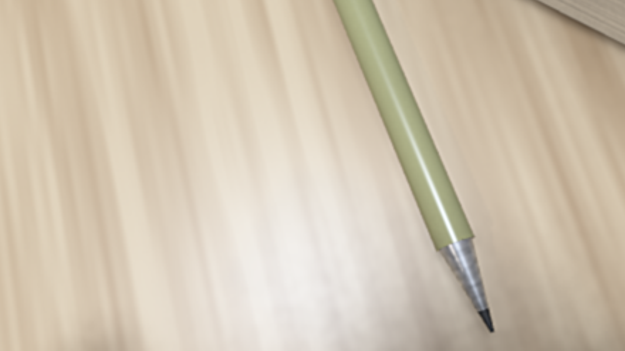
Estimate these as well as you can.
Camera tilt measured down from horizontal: 75°
